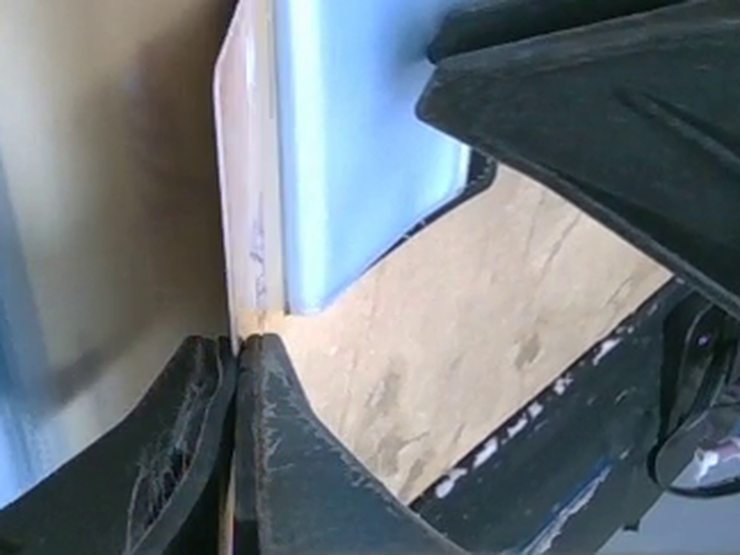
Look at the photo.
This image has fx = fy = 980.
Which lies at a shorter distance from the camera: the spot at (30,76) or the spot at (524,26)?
the spot at (30,76)
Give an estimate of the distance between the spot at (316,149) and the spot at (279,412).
around 3.1 inches
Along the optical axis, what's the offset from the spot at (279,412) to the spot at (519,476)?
around 9.1 inches
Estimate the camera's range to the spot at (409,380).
around 10.4 inches
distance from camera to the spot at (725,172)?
around 7.1 inches
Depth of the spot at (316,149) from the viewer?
around 7.0 inches
